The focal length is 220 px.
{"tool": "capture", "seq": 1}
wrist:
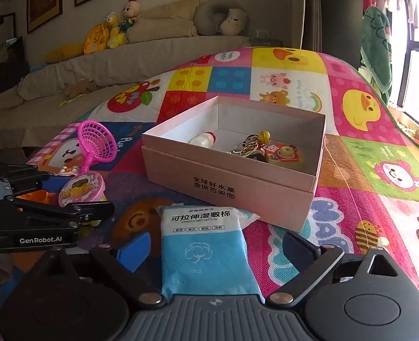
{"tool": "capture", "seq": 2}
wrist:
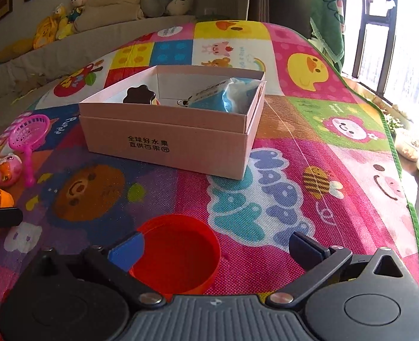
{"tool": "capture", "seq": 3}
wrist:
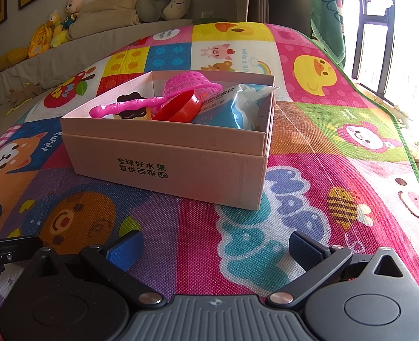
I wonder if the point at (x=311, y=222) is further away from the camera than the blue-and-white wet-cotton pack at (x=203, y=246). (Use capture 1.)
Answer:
yes
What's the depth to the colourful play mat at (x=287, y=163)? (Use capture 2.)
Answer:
0.24m
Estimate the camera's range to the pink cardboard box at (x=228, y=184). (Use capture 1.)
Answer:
0.22m
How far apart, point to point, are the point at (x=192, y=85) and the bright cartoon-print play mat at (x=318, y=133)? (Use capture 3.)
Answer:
0.19m
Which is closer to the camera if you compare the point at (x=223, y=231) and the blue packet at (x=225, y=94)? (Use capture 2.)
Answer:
the point at (x=223, y=231)
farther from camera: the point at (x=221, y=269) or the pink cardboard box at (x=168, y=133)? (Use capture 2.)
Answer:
the pink cardboard box at (x=168, y=133)
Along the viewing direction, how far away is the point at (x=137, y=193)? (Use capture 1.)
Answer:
0.27m
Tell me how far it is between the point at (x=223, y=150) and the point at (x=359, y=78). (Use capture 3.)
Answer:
3.29m
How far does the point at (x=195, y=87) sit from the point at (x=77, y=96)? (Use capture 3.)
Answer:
0.33m
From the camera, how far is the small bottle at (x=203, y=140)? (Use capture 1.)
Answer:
0.33m
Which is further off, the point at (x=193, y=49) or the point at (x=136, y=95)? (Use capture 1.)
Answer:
the point at (x=193, y=49)
